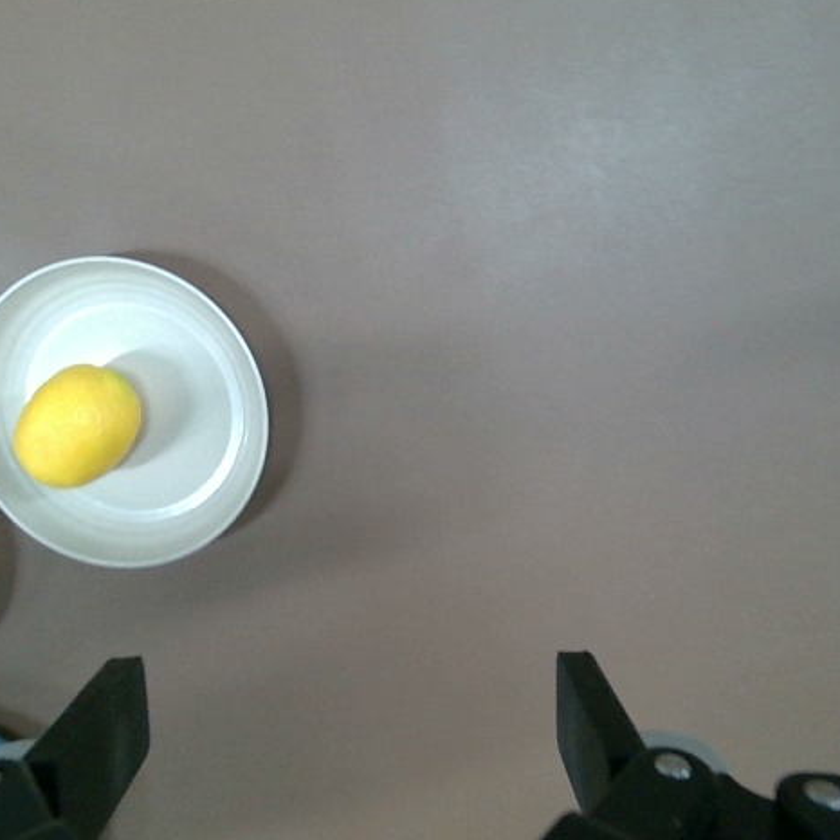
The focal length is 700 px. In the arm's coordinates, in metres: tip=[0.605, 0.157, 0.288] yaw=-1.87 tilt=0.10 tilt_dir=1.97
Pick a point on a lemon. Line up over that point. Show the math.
Lemon: at (80, 424)
Spot straight below the gripper: (412, 421)
Error right in the image ≈ -0.189 m
Error up in the image ≈ 0.011 m
Image right, in the arm's axes = (cos(yaw), sin(yaw)) = (cos(-1.87), sin(-1.87)) = (-0.295, -0.956)
Image up, in the arm's axes = (-sin(yaw), cos(yaw)) = (0.956, -0.295)
Move = error right * image right + error up * image up = -0.189 * (-0.295, -0.956) + 0.011 * (0.956, -0.295) = (0.066, 0.177) m
Goal = tip + move = (0.605, 0.157) + (0.066, 0.177) = (0.671, 0.334) m
Distance to move = sqrt(0.066^2 + 0.177^2) = 0.189 m
Already lined up (within 0.02 m)? 0.189 >= 0.02, so no
